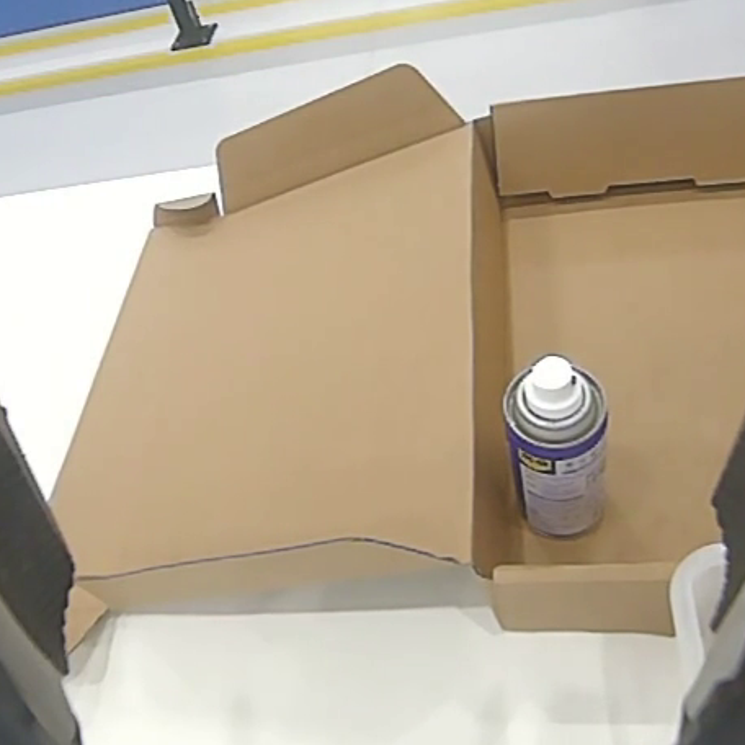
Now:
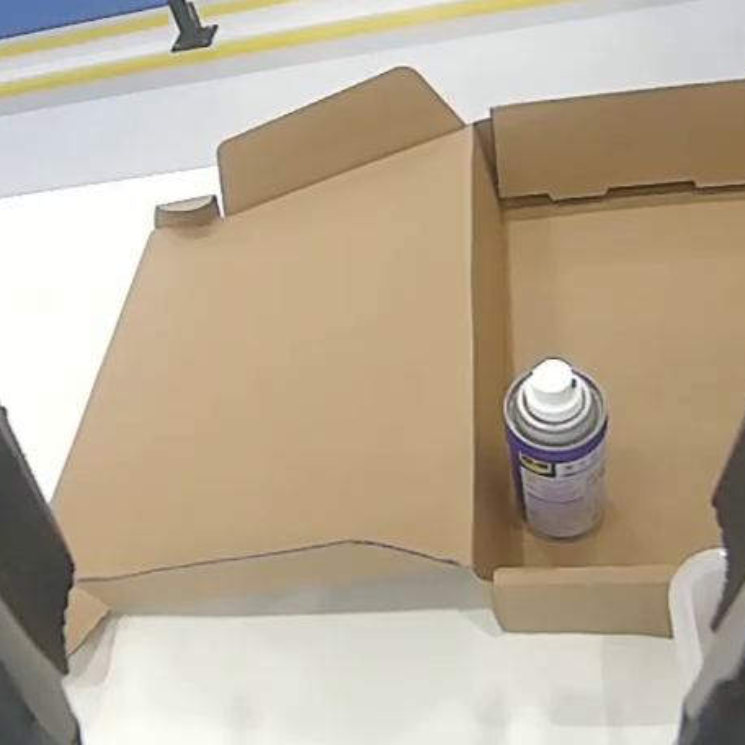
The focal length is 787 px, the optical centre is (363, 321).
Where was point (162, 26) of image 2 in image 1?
[161, 25]
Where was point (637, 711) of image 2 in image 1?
[638, 709]
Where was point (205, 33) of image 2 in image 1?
[204, 32]
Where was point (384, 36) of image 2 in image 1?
[383, 35]
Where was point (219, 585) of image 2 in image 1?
[219, 583]
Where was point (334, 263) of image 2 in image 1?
[333, 261]
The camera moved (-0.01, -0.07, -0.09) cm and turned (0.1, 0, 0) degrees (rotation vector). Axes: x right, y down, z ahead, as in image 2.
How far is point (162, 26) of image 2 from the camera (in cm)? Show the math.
Same point in image 1: (161, 25)
Lens distortion: small
With the camera's turn undone = (161, 25) rotated by (-0.1, 0, 0) degrees = (161, 27)
Shift in x = 161 - 162 = -1 px, too small to triangulate
Estimated depth ~ 261.4 cm
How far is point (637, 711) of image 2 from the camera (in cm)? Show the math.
Same point in image 1: (638, 709)
Lens distortion: small
With the camera's turn undone = (638, 709) rotated by (-0.1, 0, 0) degrees = (638, 711)
Shift in x = 638 - 637 = 1 px, too small to triangulate
Estimated depth ~ 33.7 cm
